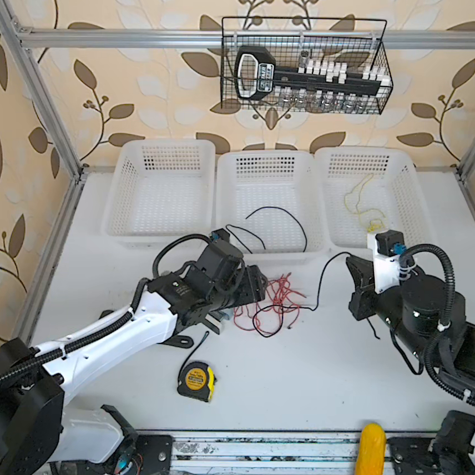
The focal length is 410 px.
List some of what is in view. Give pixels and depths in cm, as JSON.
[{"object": "back black wire basket", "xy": [269, 65], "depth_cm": 83.4}, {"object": "yellow corn toy", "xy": [371, 446], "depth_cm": 73.4}, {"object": "yellow black tape measure", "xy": [197, 380], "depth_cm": 81.3}, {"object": "black socket tool set", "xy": [257, 75], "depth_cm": 85.6}]
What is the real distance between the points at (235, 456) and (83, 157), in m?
0.916
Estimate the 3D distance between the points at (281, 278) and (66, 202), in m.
0.695
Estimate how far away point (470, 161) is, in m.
1.201
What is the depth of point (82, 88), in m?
1.050
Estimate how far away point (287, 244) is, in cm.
105.7
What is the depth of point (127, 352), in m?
0.518
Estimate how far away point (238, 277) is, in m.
0.658
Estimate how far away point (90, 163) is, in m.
1.246
